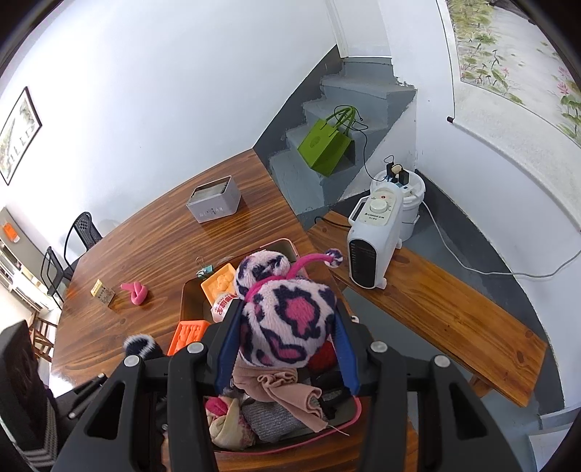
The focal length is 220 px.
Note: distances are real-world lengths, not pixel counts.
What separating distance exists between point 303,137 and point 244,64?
2.571 feet

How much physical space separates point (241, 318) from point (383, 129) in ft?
3.98

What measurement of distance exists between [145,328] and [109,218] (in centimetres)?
227.9

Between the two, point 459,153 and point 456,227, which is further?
point 456,227

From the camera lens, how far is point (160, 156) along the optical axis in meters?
1.63

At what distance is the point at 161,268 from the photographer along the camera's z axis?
44.8 centimetres

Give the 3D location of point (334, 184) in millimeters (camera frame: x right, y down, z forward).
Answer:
(270, -348, 1180)

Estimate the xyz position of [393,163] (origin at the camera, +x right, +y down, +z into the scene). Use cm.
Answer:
(53.8, -42.0, 97.0)

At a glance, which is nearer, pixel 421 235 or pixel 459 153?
pixel 459 153

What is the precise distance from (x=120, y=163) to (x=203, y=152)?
0.83m

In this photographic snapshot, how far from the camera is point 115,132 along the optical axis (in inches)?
52.18

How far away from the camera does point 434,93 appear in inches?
27.11

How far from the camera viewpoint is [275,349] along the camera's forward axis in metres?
0.09

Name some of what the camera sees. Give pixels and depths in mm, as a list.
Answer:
- pink-patterned pouch (287, 327): 94 mm

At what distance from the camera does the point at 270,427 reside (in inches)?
6.22

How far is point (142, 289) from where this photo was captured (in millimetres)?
393

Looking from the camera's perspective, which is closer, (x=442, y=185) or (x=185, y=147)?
(x=442, y=185)

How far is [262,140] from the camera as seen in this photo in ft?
5.88
